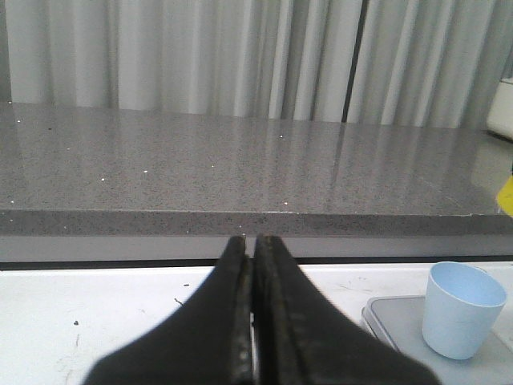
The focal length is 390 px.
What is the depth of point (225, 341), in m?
0.07
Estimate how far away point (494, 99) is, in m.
1.24
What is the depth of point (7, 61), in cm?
107.3
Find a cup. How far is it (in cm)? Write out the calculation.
Pixel: (462, 325)
Endpoints: (444, 355), (474, 267)
Apparent span = sqrt((474 - 444)^2 + (355 - 267)^2) = 93 px
True span ≈ 10.2 cm
Distance = focal length * true span / apparent span = 390 * 10.2 / 93 = 42.8 cm
